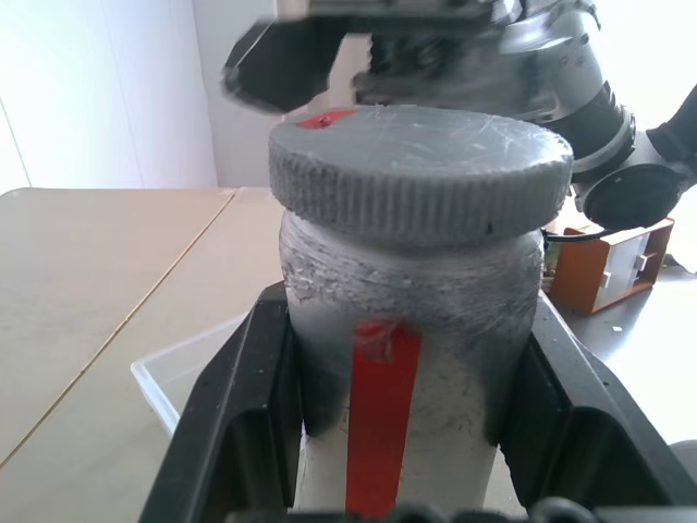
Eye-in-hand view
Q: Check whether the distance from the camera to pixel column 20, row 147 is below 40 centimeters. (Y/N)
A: N
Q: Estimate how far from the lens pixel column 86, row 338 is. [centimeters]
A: ~36.0 centimeters
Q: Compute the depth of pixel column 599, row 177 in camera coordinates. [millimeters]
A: ~272 millimeters
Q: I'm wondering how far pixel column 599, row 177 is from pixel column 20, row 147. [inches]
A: ~37.4 inches
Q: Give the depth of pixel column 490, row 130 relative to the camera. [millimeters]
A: ~69 millimeters
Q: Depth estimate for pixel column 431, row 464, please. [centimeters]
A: ~7.3 centimeters
